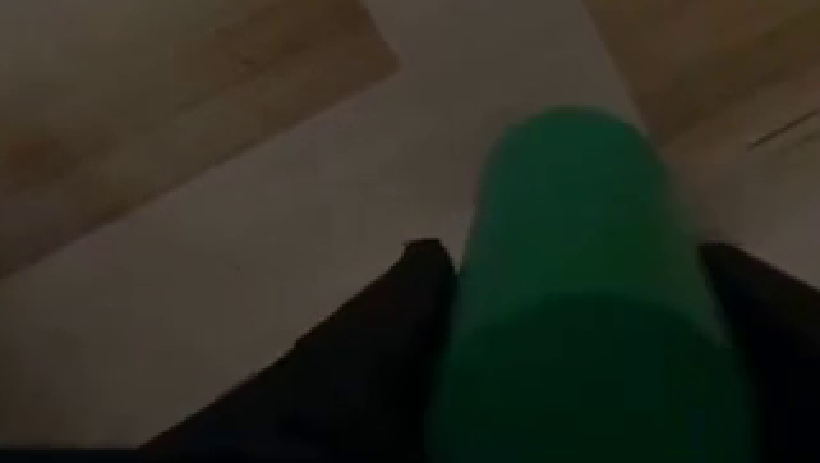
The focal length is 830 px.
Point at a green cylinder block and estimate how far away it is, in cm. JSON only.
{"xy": [588, 425], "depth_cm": 7.3}
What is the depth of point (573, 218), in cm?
8.6
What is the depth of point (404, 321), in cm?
7.9
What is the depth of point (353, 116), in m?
0.127
